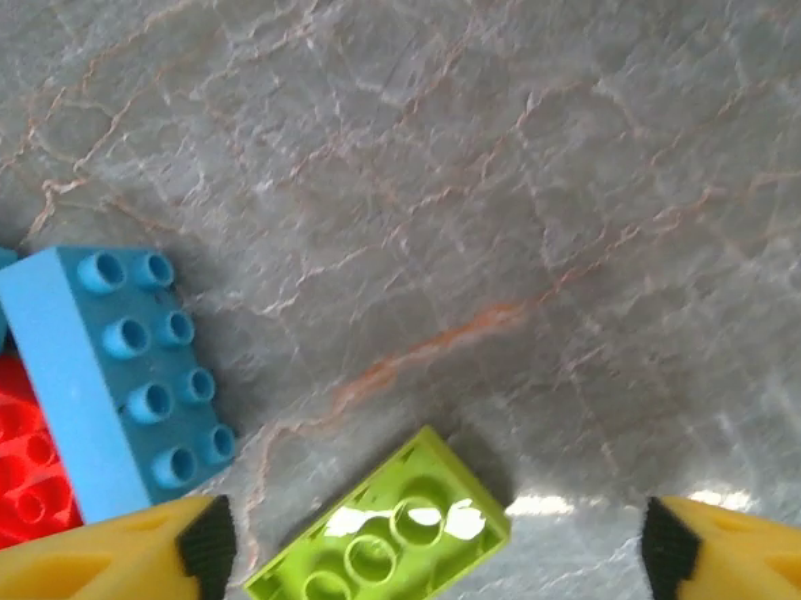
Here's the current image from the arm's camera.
When the green brick located at column 368, row 564 is moved to the light-blue lego located at column 102, row 331, does it go right or left in the photo?
Answer:
Left.
To get the green brick located at column 368, row 564 onto the light-blue lego located at column 102, row 331, is the required image direction down or up?
Answer:
Up.
Determine whether a 6 cm forward translation of the gripper moves the fingertips beyond the point level with the green brick located at column 368, row 564. Yes or no?
Answer:
Yes.
